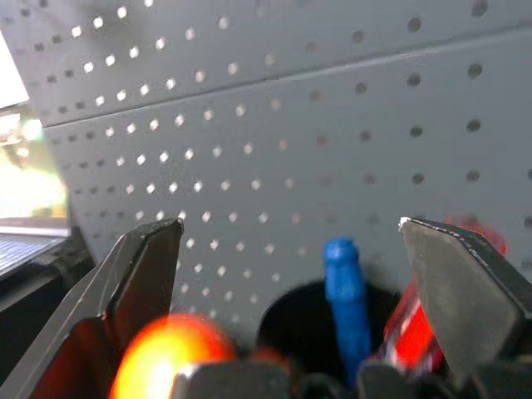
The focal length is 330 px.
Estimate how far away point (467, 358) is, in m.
0.073
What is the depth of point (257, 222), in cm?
23.8
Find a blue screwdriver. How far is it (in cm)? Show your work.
Pixel: (346, 291)
Endpoints: (332, 314), (366, 306)
Size in the image = √((366 - 332)² + (314 - 306)²) = 35 px
Physical size ≈ 1.8 cm
Depth = focal length × physical size / size in the image = 330 × 1.8 / 35 = 17.0 cm
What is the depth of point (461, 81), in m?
0.149
